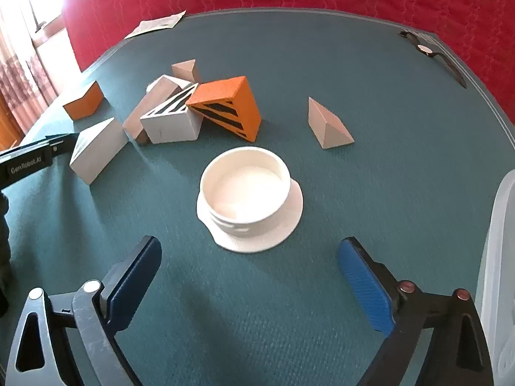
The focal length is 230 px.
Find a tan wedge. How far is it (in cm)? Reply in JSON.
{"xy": [328, 125], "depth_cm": 14.6}
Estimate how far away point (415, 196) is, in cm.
12.7
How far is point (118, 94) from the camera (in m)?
0.25
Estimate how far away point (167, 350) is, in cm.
8.9
